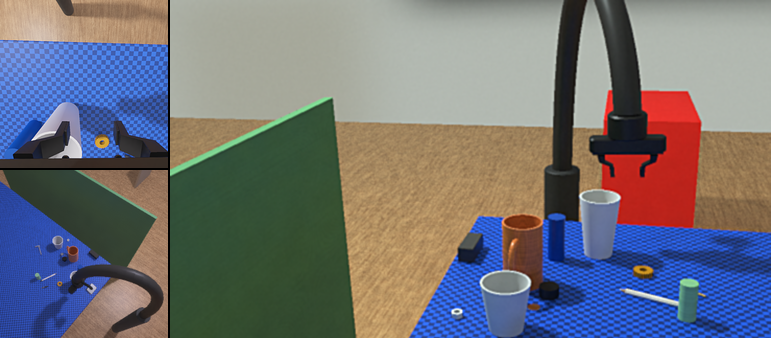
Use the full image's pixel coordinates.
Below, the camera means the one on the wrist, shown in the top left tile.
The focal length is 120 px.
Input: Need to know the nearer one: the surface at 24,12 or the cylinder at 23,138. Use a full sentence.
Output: In this photo, of the surface at 24,12 and the cylinder at 23,138, the one closer to the camera is the cylinder at 23,138.
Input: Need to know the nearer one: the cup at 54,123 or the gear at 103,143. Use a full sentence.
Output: In this photo, of the cup at 54,123 and the gear at 103,143, the one closer to the camera is the cup.
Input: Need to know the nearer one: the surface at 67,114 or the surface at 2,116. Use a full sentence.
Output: In this photo, of the surface at 67,114 and the surface at 2,116, the one closer to the camera is the surface at 67,114.
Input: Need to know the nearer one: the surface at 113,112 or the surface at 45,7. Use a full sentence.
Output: In this photo, of the surface at 113,112 and the surface at 45,7, the one closer to the camera is the surface at 113,112.
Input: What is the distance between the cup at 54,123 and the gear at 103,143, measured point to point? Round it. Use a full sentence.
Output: In the real scene, the cup at 54,123 and the gear at 103,143 are separated by 0.17 m, point to point.
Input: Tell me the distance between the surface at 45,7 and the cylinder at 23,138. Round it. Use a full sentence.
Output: A string stretched from the surface at 45,7 to the cylinder at 23,138 would measure 1.06 m.
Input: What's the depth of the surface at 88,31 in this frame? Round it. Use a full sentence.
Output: Seen from the camera, the surface at 88,31 lies at a depth of 1.03 m.
